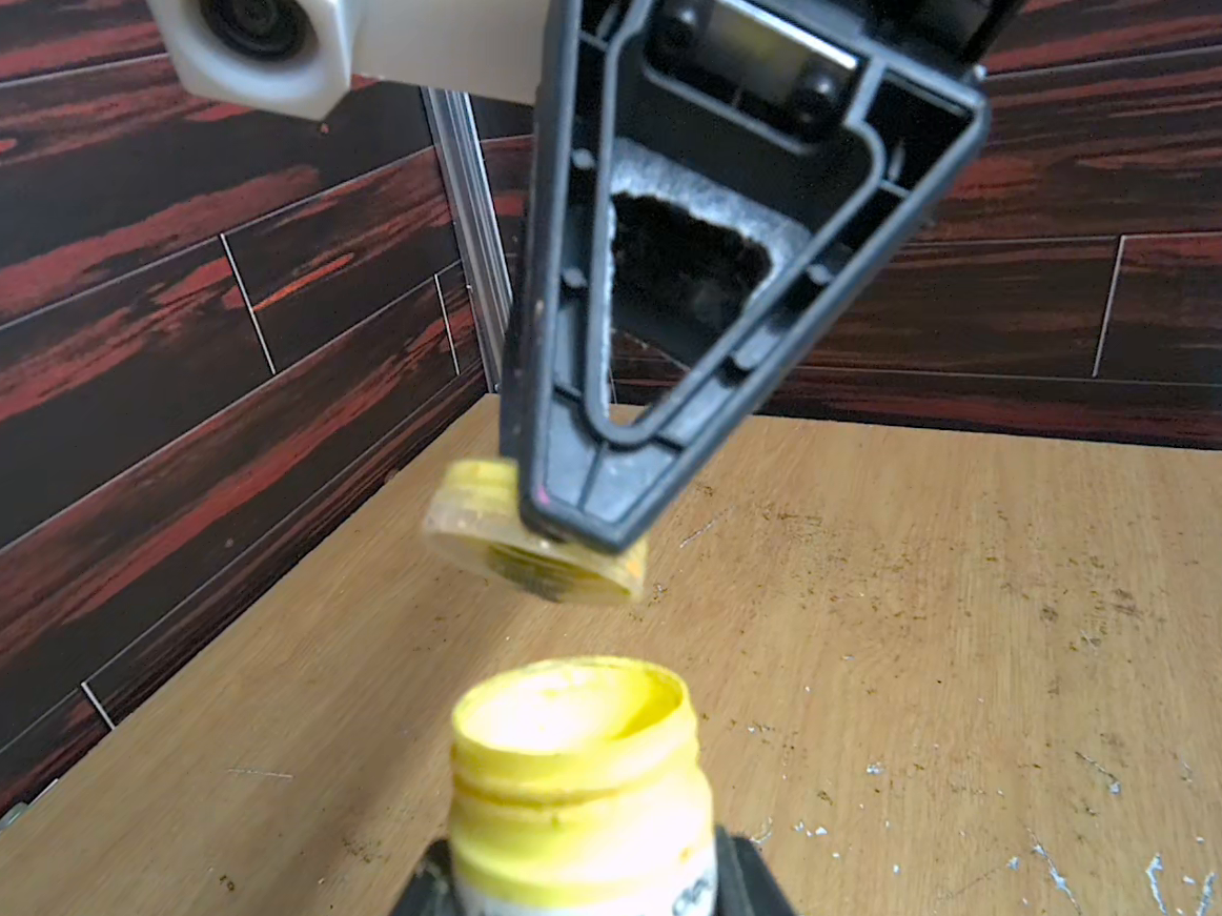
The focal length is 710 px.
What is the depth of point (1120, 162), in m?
0.50
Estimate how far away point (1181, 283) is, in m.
0.52
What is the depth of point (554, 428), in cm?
9.5
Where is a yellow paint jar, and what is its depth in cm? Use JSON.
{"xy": [584, 795], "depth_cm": 7.3}
